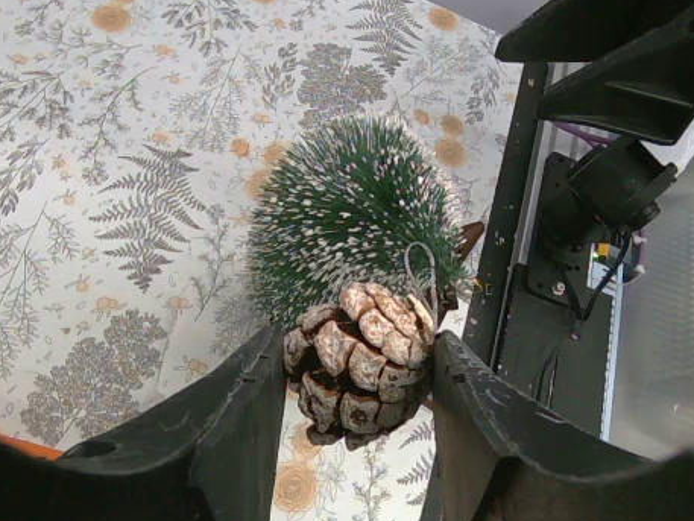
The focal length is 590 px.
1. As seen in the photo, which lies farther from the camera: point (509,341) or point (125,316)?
Point (509,341) is the farther one.
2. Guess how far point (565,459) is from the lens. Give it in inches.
I'd estimate 2.7 inches.
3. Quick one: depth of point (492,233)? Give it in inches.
Somewhere near 26.2 inches.
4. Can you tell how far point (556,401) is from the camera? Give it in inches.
23.0 inches from the camera.
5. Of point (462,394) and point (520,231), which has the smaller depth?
Going with point (462,394).
